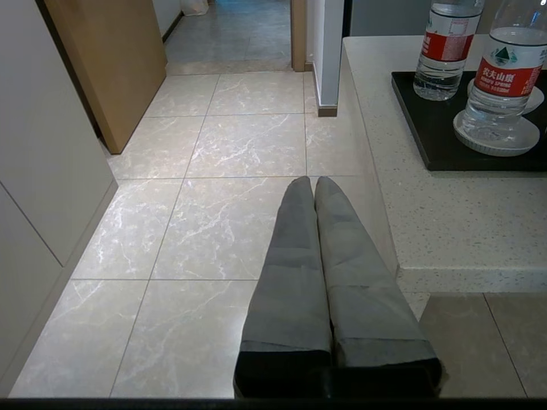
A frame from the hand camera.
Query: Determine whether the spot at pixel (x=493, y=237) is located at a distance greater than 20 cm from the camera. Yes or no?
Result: yes
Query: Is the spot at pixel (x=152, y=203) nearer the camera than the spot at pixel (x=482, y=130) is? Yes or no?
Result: no
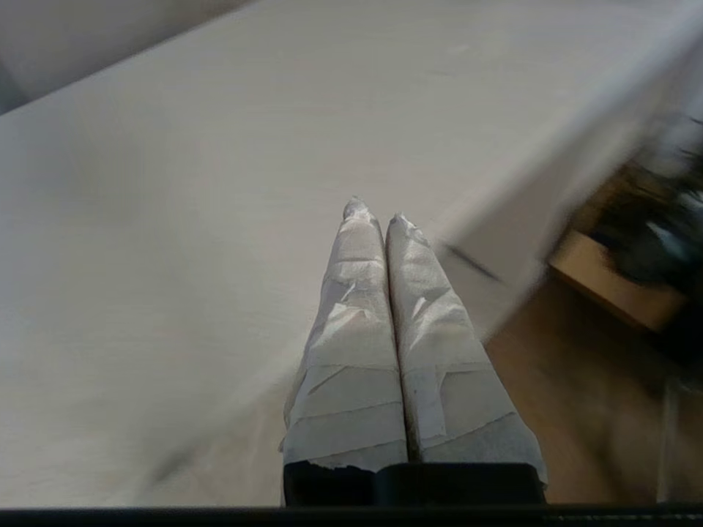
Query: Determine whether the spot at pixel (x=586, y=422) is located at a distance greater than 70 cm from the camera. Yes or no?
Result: yes
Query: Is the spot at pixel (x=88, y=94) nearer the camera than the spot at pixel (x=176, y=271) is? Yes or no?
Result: no
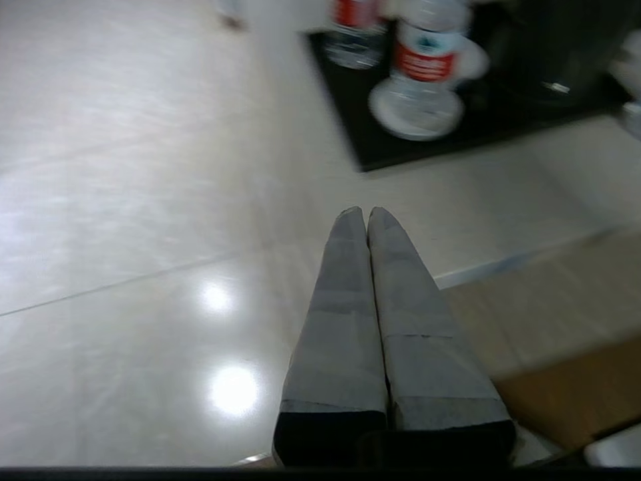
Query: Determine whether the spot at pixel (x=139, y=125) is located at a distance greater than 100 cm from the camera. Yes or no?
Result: yes
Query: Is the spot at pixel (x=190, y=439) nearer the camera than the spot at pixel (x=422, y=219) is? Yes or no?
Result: no
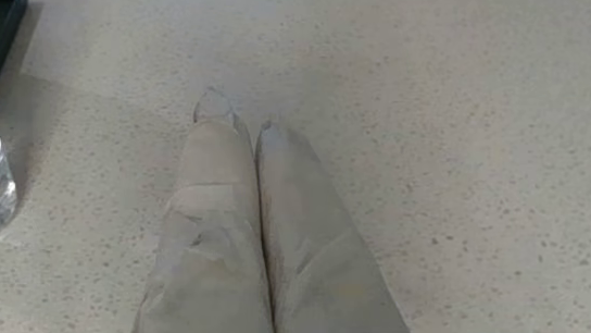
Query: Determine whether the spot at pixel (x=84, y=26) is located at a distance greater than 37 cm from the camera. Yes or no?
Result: yes
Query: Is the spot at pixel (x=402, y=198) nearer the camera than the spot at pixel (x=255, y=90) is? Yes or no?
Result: yes
